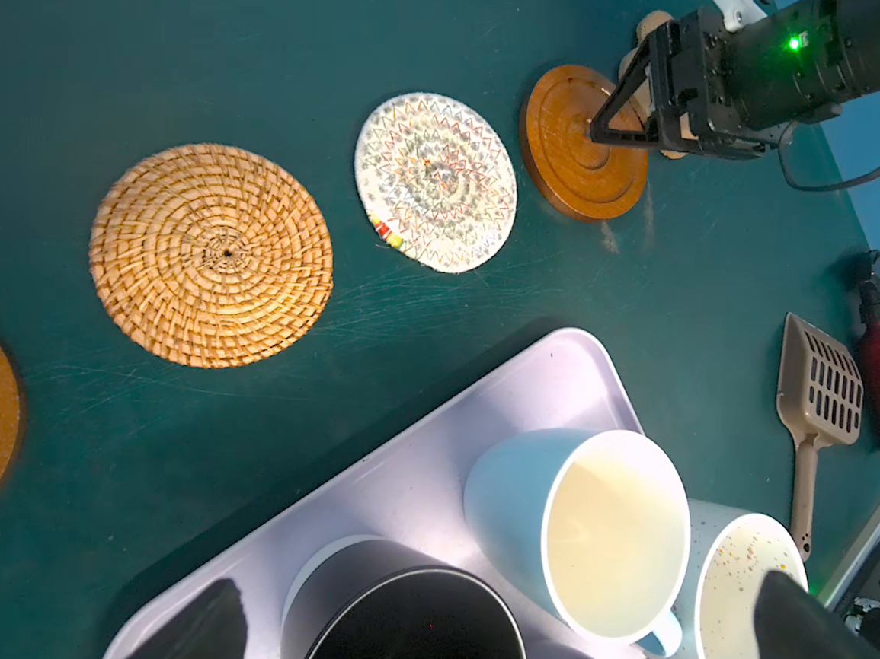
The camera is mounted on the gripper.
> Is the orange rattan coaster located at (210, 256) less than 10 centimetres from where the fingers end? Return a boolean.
false
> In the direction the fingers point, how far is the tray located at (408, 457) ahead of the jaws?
16 centimetres
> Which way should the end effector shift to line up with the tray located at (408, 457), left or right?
left
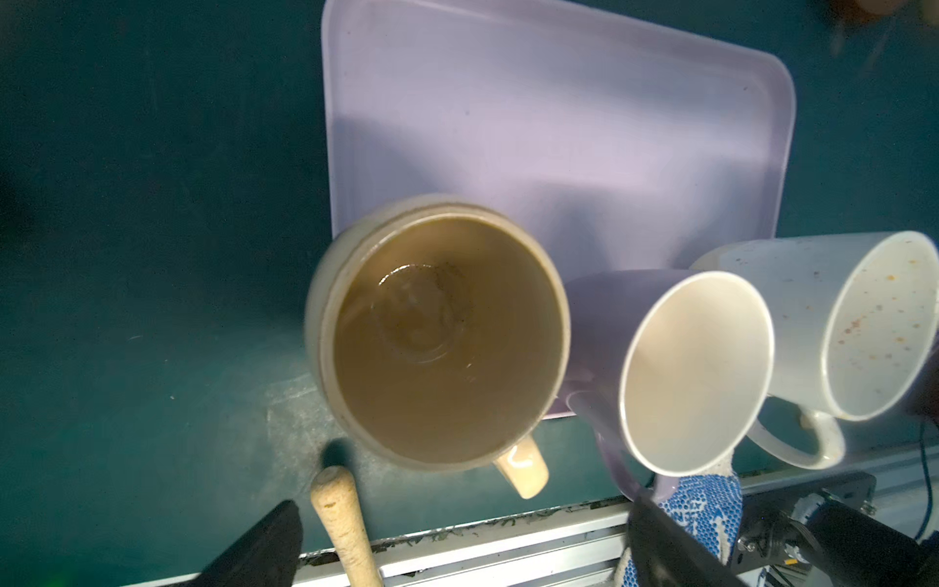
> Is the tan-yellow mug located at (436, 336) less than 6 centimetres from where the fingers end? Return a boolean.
false
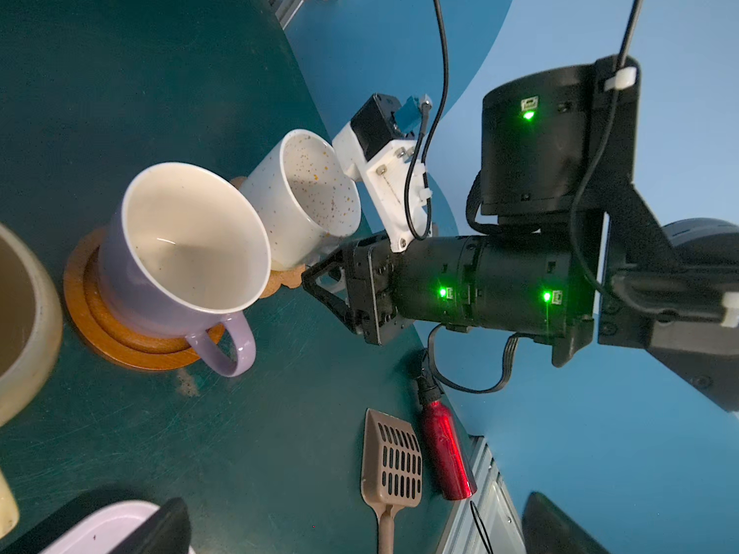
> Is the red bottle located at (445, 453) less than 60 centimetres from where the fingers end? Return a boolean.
true
